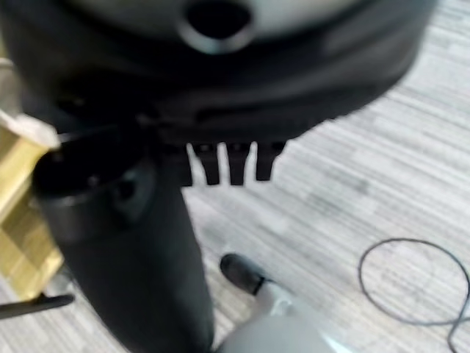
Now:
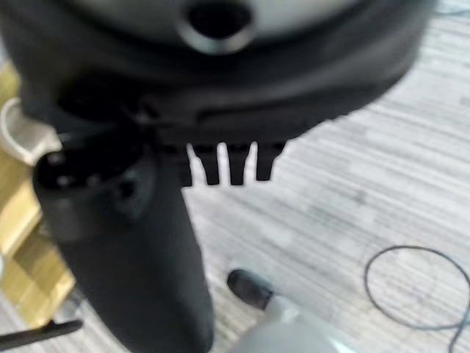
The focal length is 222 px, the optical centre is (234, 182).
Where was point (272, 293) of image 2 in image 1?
[263, 278]
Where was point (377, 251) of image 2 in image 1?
[374, 243]
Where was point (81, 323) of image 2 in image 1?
[72, 297]
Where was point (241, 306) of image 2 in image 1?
[232, 289]
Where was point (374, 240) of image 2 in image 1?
[372, 232]
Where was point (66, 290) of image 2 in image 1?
[57, 265]
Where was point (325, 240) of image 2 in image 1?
[322, 229]
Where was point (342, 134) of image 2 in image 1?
[349, 120]
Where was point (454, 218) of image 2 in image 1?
[458, 215]
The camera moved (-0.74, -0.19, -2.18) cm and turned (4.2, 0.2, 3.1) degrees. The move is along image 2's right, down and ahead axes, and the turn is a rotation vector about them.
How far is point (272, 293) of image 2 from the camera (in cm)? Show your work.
Match in image 1: (263, 278)
Lens distortion: small
Without the rotation = (263, 278) rotated by (-4.2, -0.2, -3.1) degrees = (269, 296)
Parallax in x = 269 - 272 = -3 px, too small to triangulate
Estimated depth ≈ 47.7 cm
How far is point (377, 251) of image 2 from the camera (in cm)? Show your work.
Match in image 1: (374, 243)
Lens distortion: small
Without the rotation = (374, 243) rotated by (-4.2, -0.2, -3.1) degrees = (380, 253)
Parallax in x = 380 - 377 = 3 px, too small to triangulate
Estimated depth ≈ 49.1 cm
